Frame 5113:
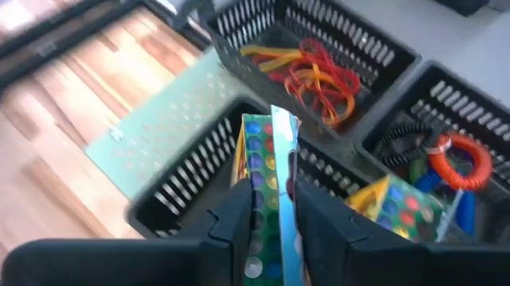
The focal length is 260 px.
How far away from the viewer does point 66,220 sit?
33.5 centimeters
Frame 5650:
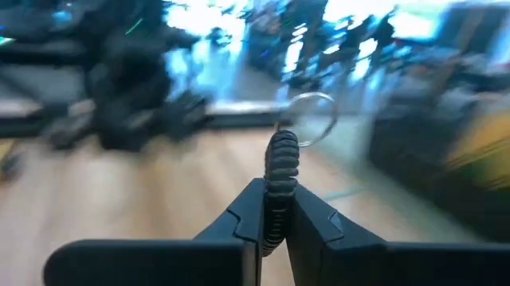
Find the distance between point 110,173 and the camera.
41.9 centimeters
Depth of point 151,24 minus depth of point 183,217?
-8.2 centimeters
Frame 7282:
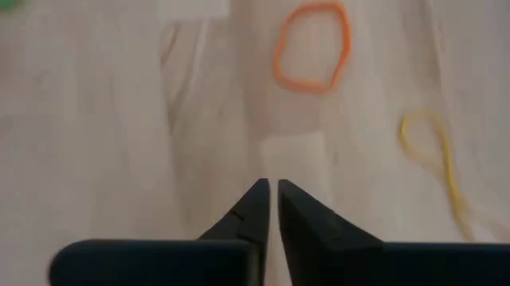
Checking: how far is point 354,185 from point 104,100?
15.5 centimeters
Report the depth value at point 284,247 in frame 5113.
8.9 centimeters
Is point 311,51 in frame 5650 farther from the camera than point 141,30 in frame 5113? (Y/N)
Y
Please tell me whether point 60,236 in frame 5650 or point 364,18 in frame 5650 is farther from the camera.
point 364,18 in frame 5650
